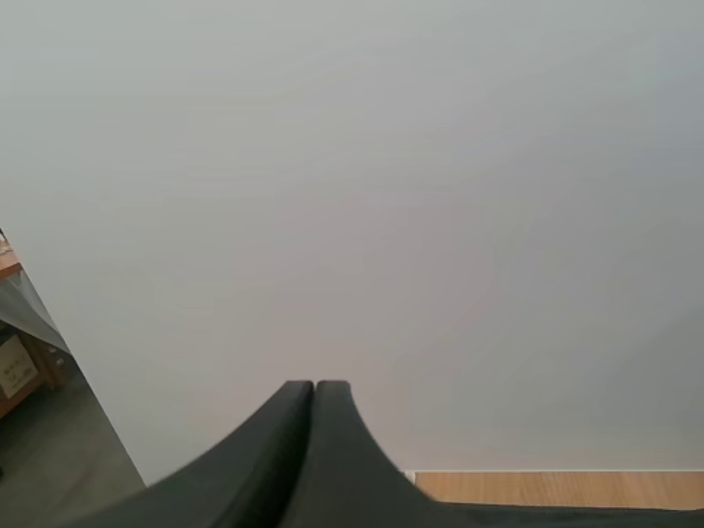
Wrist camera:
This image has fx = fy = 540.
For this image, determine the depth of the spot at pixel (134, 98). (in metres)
0.422 m.

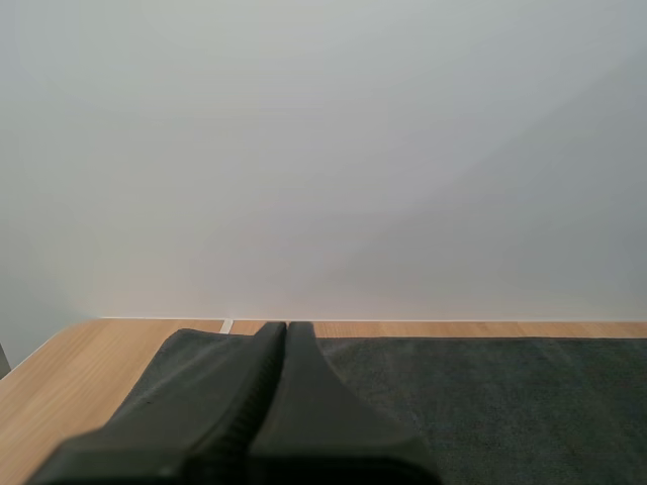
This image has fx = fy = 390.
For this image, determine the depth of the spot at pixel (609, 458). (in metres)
0.324 m.

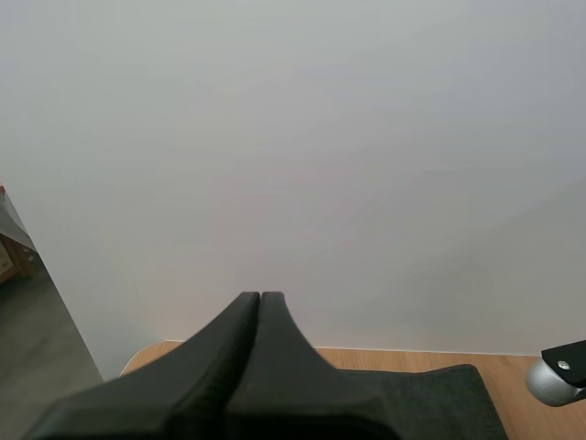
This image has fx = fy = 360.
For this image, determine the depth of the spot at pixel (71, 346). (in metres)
1.627 m.

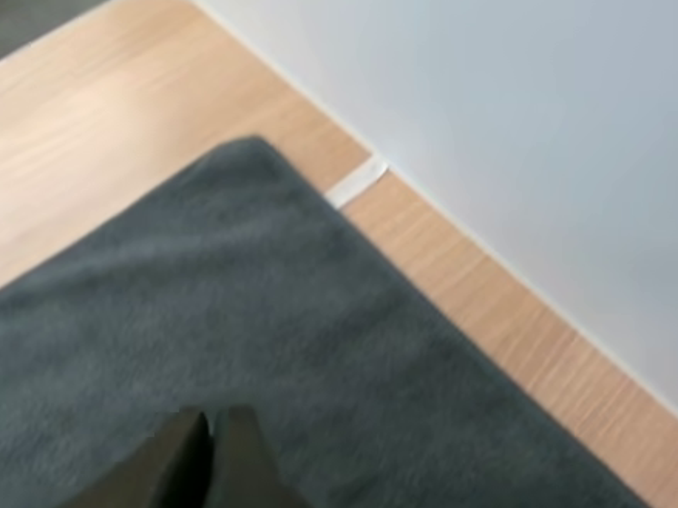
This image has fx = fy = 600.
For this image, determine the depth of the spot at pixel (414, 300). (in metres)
0.284 m.

